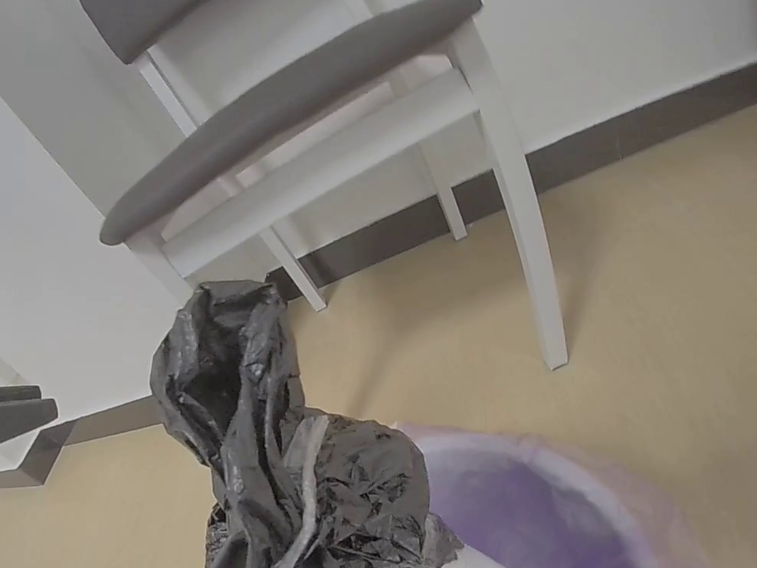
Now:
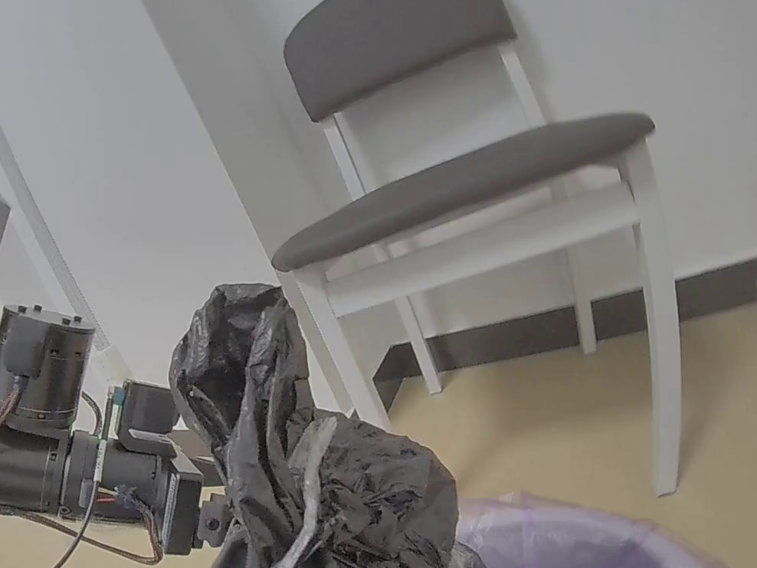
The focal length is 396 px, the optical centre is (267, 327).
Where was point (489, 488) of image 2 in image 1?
[387, 394]
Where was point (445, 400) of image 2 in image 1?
[331, 314]
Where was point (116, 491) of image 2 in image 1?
moved
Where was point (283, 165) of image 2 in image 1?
[103, 117]
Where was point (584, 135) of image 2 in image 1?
[403, 26]
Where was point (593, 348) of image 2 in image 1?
[463, 232]
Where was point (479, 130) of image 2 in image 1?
[305, 35]
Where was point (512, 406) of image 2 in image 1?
[395, 306]
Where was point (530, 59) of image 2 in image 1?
out of view
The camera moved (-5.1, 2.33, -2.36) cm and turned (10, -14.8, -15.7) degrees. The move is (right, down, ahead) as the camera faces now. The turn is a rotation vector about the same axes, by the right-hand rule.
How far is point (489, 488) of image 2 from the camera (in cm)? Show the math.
Match in image 1: (387, 394)
Lens distortion: too large to triangulate
Depth by eye ≈ 51.3 cm
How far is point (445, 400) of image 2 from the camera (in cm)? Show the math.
Match in image 1: (331, 314)
Lens distortion: too large to triangulate
Depth by eye ≈ 76.2 cm
